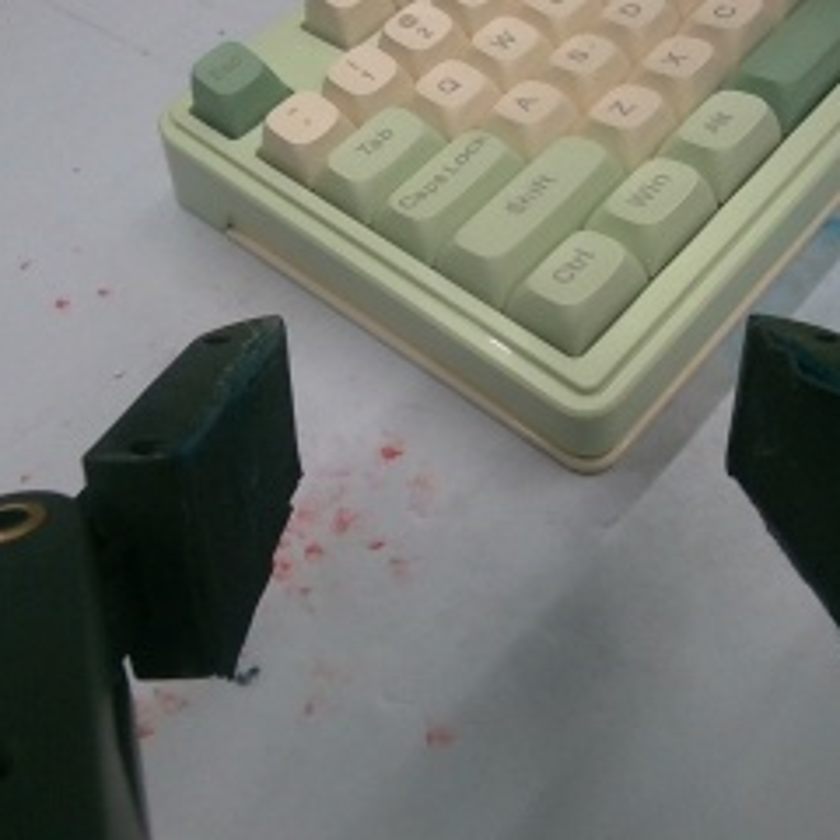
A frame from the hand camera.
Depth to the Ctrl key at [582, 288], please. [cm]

That's 13.8 cm.

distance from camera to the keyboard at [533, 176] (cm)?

The depth is 15.4 cm.

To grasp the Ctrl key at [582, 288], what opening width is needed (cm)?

I'd estimate 2.2 cm.

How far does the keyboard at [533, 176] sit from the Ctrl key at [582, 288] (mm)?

The distance is about 31 mm.

